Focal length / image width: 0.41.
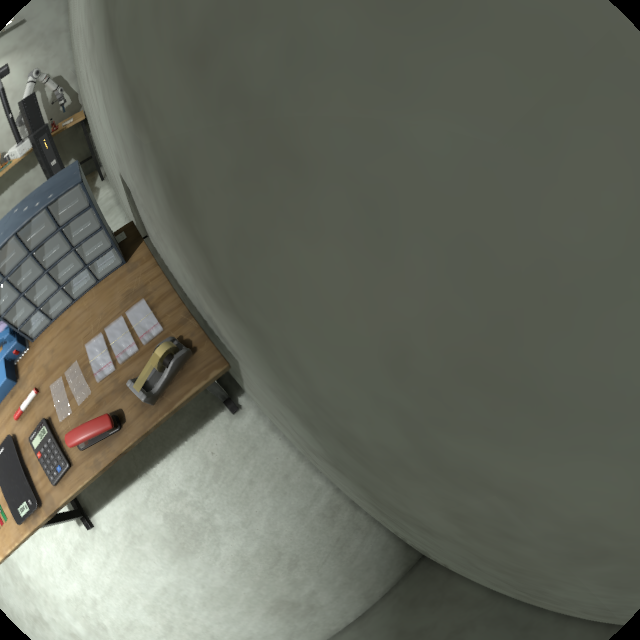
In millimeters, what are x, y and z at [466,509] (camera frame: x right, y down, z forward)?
(115, 148, 142)

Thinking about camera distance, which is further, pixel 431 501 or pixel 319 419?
pixel 319 419

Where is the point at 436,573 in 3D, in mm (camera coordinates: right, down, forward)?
(565, 1229, 734)

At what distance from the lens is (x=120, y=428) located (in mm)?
405

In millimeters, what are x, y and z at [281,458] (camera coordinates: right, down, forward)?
(-183, 658, 1106)

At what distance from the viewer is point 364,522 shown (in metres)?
1.006

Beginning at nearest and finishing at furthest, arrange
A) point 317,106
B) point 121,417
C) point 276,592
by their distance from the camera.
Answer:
point 317,106 < point 121,417 < point 276,592

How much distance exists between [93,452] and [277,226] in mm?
641

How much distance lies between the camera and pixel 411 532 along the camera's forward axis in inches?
18.65

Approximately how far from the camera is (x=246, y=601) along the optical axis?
69.8 centimetres

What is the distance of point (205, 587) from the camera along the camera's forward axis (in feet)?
2.283

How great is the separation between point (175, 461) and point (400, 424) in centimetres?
129.6

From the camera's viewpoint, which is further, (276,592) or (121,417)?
(276,592)

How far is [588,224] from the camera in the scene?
2.7 centimetres

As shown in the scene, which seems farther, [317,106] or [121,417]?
[121,417]

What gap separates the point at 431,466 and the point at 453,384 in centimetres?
9.5

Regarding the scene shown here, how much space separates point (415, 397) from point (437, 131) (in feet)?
0.334

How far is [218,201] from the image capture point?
0.446 feet

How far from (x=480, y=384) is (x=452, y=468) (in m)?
0.085

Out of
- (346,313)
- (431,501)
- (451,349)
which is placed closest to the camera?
(451,349)

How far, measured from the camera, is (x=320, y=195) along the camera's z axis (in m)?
0.077

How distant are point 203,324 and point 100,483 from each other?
1.173 m

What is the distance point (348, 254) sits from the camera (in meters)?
0.086
